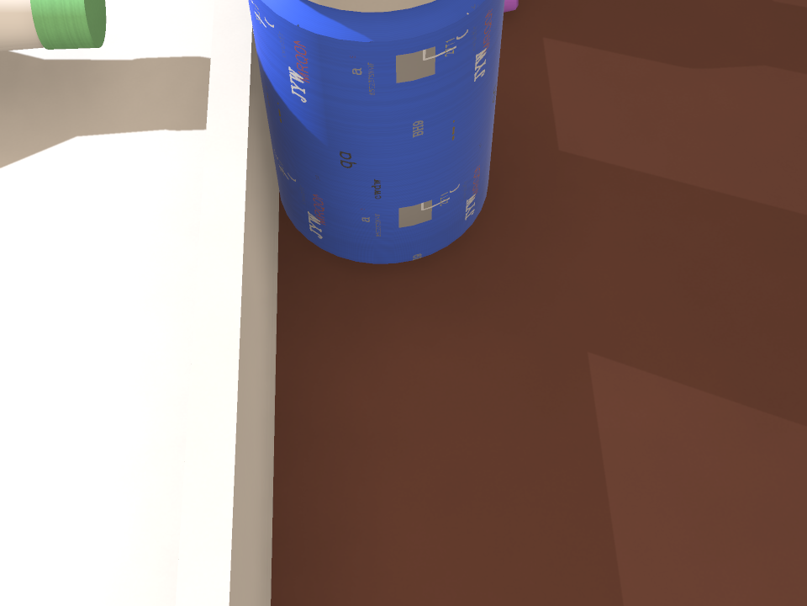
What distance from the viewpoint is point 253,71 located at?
0.316 meters

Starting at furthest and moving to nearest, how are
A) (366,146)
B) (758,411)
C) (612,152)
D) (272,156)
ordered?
(612,152)
(272,156)
(758,411)
(366,146)

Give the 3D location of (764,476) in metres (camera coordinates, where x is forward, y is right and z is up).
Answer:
(0.326, 0.102, -0.049)

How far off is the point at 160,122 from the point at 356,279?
0.092 meters

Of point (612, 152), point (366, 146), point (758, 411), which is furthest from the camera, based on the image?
point (612, 152)

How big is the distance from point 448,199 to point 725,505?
0.386 feet

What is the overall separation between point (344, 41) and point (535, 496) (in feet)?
0.447

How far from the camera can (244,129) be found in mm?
298

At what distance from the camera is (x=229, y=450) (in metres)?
0.250

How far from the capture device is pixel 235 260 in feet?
0.906

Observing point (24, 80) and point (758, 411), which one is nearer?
point (758, 411)

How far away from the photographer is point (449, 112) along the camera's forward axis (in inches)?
12.09

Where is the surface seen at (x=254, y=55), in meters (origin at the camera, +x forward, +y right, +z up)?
(0.319, -0.041, 0.068)

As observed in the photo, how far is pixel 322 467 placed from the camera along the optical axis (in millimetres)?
329

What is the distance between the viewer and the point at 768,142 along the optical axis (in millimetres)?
390

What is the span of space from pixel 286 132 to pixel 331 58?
0.044 m

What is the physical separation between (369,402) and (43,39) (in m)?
0.161

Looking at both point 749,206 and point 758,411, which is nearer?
point 758,411

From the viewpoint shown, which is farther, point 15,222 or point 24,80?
point 24,80

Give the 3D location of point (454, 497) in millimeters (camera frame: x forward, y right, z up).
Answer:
(324, 14, -55)

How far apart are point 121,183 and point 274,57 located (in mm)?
103

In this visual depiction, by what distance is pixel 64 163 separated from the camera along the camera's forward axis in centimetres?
38.4

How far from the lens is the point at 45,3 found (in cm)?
36.7
